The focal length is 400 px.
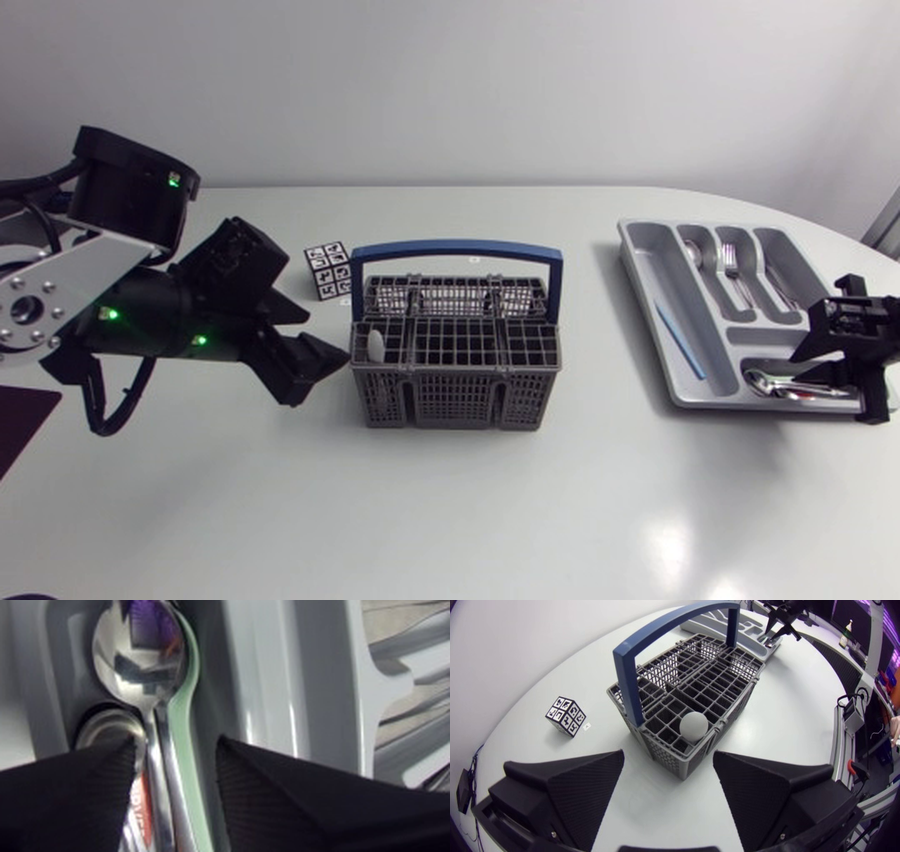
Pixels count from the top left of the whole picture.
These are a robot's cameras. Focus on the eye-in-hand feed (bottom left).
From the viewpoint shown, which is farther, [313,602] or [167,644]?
[313,602]

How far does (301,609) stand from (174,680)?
0.063m

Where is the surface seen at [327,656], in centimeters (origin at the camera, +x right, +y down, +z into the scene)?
(4.2, -2.7, 15.4)

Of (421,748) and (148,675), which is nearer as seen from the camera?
(148,675)

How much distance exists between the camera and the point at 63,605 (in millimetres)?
118

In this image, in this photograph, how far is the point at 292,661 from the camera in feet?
0.552

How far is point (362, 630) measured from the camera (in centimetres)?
14.4

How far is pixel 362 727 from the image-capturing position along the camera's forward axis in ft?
0.502

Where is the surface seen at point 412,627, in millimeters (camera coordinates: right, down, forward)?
(118, -56, 222)

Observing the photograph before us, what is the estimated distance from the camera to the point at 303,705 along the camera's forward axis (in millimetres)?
173

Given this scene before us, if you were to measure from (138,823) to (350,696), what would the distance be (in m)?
0.097

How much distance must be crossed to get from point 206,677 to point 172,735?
2.6cm

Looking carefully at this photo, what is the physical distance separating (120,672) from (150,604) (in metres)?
0.024

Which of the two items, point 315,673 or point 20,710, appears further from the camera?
point 315,673

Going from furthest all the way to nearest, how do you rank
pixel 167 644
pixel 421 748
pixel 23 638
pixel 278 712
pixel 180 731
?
1. pixel 421 748
2. pixel 278 712
3. pixel 180 731
4. pixel 167 644
5. pixel 23 638

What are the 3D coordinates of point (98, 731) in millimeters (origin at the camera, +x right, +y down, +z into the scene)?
(-41, 3, 126)

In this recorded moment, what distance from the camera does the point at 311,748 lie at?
0.580 feet

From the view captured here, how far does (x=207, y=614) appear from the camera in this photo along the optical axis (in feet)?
0.420

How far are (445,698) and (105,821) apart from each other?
0.252 meters

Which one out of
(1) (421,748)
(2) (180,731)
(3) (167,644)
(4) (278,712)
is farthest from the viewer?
(1) (421,748)

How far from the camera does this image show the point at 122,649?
0.391 feet

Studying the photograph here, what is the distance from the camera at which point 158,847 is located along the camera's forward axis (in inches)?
6.35

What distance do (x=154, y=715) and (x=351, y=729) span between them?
7.9 cm
